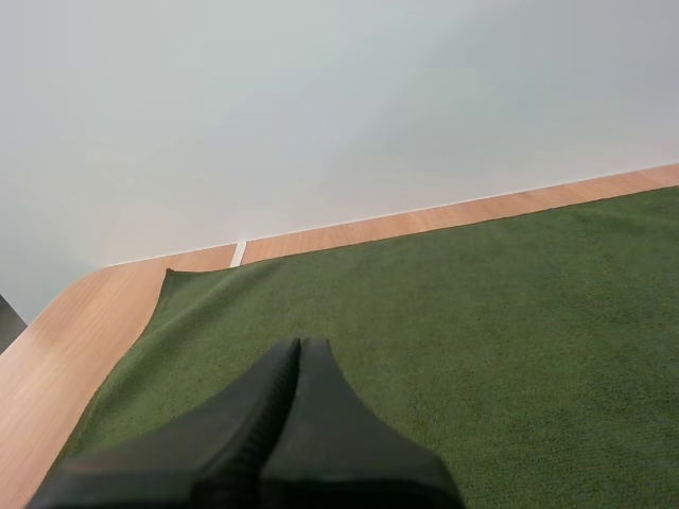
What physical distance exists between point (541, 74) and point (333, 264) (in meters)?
0.284

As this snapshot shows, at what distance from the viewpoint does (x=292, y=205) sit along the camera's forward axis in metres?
0.483

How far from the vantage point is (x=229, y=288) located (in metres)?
0.405

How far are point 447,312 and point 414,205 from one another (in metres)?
0.193

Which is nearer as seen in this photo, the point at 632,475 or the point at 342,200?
the point at 632,475

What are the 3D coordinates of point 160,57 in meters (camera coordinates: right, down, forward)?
(-0.179, -0.187, 0.393)

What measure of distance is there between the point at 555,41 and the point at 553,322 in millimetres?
280

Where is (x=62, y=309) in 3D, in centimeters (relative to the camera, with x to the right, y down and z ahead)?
(-31.3, 6.3, 44.9)

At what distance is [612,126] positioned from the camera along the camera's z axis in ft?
1.449

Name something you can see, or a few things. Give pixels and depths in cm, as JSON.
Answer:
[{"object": "green towel", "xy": [488, 339], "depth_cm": 29.2}]

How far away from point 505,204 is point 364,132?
0.583 ft

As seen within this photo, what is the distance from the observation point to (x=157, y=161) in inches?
17.74

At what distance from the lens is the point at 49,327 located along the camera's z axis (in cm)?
42.5

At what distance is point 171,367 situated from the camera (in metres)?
0.329

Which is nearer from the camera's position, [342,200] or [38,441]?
[38,441]

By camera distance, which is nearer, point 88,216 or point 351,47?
point 351,47

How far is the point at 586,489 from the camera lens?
19.9cm

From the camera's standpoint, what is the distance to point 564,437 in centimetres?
22.2
